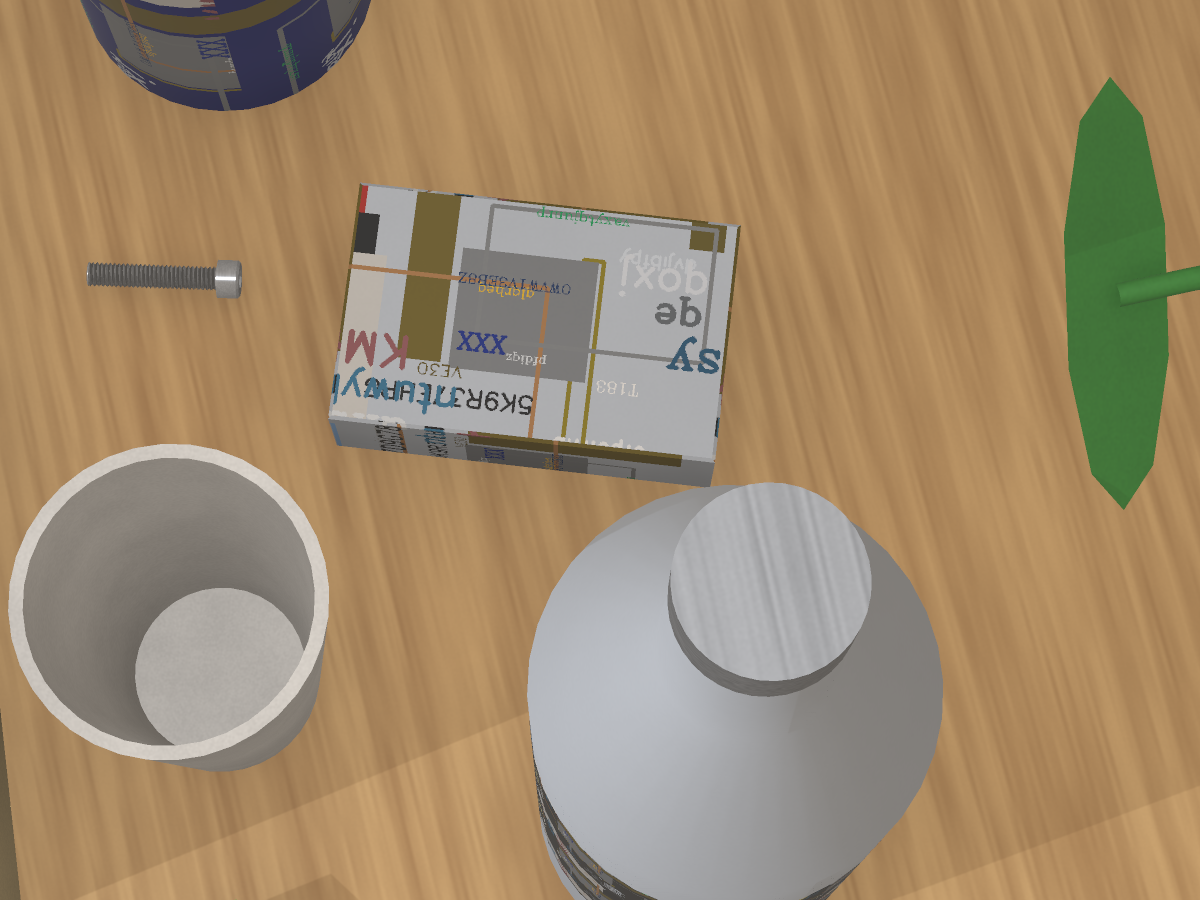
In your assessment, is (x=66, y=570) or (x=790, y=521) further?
(x=66, y=570)

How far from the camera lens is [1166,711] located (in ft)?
2.615

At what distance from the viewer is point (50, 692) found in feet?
2.259

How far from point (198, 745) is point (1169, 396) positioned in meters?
0.265

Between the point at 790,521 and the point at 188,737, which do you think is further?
the point at 188,737

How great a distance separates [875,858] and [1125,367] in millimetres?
267

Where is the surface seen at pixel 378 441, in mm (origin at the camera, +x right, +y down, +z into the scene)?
(-53, -2, 798)

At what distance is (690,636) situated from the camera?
49.6 cm

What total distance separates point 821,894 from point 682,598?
0.179m

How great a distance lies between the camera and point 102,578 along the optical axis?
746 millimetres

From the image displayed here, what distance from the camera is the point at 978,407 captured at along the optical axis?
0.812m

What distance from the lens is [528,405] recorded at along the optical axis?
0.780m

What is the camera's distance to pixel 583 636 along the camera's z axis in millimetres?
590

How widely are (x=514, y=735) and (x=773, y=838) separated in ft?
0.708

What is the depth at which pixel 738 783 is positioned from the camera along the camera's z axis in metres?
0.568

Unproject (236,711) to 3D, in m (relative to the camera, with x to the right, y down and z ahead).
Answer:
(-0.086, 0.062, 0.791)

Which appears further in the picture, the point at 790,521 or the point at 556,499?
the point at 556,499
